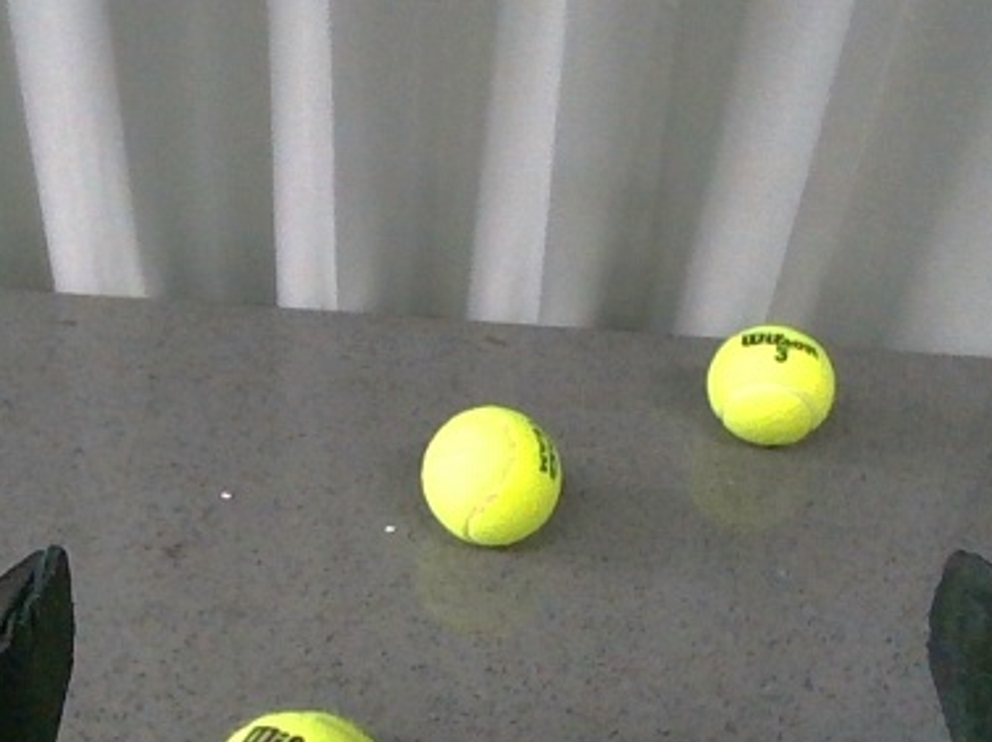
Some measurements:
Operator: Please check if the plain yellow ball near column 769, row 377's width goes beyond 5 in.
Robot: Nope.
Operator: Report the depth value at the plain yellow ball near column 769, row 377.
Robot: Roughly 579 mm.
